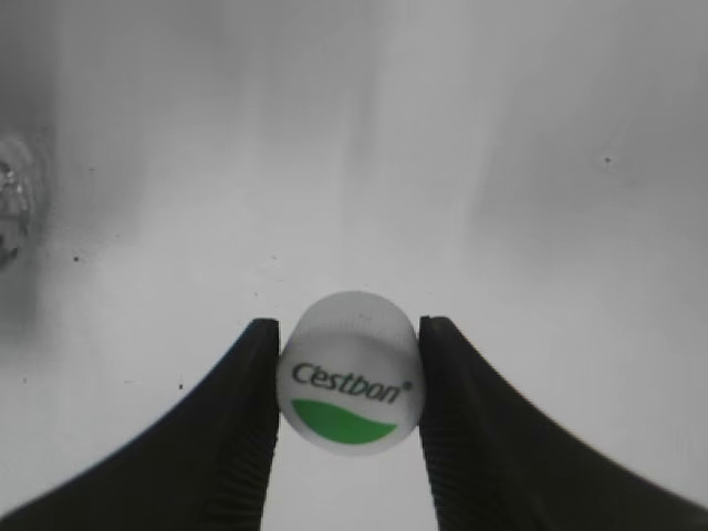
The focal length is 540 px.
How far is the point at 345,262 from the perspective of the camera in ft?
0.552

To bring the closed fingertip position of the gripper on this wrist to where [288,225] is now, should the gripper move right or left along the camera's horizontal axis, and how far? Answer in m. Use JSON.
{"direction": "left", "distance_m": 0.020}

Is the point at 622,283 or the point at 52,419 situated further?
the point at 52,419

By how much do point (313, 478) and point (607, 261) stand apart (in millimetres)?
125

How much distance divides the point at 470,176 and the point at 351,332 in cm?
7.0

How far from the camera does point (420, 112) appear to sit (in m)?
0.149

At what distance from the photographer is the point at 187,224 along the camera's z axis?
6.87 inches

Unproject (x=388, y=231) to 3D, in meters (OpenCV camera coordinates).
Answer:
(0.010, -0.004, 0.162)

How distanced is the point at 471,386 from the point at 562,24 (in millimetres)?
97

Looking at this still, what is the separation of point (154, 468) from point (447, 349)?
0.175 ft

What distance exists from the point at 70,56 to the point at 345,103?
0.279 feet

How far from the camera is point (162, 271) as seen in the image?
0.182 metres

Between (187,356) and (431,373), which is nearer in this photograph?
(431,373)

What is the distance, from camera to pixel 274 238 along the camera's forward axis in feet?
0.558

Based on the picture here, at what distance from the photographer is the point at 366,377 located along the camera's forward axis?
0.102 meters

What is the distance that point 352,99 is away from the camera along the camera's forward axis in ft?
0.499

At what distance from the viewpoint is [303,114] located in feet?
0.512

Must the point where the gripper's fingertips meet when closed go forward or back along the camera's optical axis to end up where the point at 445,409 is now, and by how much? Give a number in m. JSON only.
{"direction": "back", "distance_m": 0.026}

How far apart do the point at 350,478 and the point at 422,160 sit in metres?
0.116

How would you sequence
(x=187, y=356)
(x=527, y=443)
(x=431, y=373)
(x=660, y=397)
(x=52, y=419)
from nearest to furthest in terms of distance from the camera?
(x=527, y=443)
(x=431, y=373)
(x=660, y=397)
(x=187, y=356)
(x=52, y=419)

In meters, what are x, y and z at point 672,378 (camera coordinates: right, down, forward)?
(0.092, 0.039, 0.160)

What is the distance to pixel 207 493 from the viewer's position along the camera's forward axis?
0.064 metres

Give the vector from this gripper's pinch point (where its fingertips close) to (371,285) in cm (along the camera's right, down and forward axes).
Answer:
(0.6, -1.3, 4.8)

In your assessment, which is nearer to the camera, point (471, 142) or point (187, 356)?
point (471, 142)

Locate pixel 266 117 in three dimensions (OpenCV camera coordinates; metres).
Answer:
(-0.026, -0.037, 0.158)

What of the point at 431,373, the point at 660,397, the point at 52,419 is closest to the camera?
the point at 431,373

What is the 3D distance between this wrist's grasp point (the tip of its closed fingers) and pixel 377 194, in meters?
0.056
